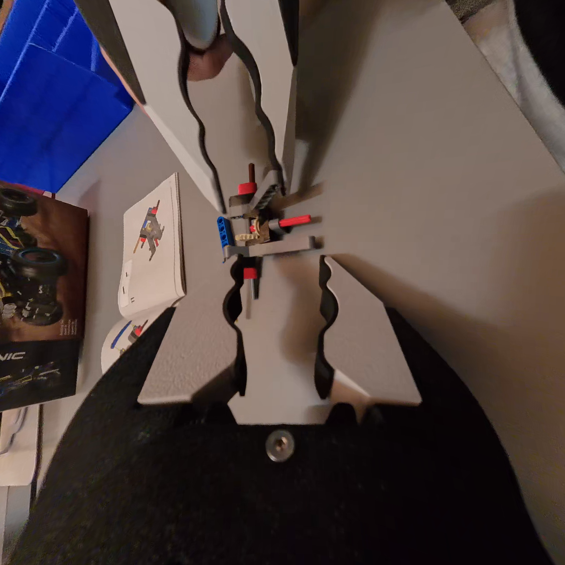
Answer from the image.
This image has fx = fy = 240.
### Tell me how far it is between the spot at [109, 405] and the spot at [116, 337]. (Unit: cm)
My estimate is 20.9 cm.

### How far does the camera sit from the spot at [116, 337], in cm?
23.2 cm or so.

### From where the camera stands, is the spot at [370, 304] or the spot at [232, 126] closer?
That would be the spot at [370, 304].

### What is the direct line distance between the spot at [370, 304] and the spot at [430, 419], in cm?
4.5 cm

### What is the distance between the camera and the spot at [490, 400], in cm?
I'd estimate 10.5 cm.

### From this vantage point, how far off is the spot at [44, 372], in cm?
Roughly 27.2 cm from the viewpoint.

### What is the true 3D distance from the spot at [490, 400] to the spot at [44, 372], in cm?
Around 40.6 cm.

### Would you say the spot at [430, 419] sits under 8.5 cm away from the camera?
yep

